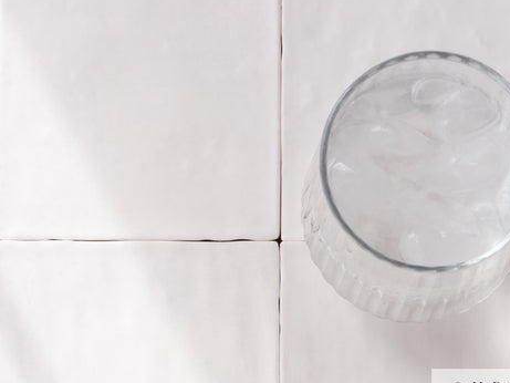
Find the distance between the glass tumbler near (422, 186) and the camera.
[1] 892mm
[2] 499mm
2
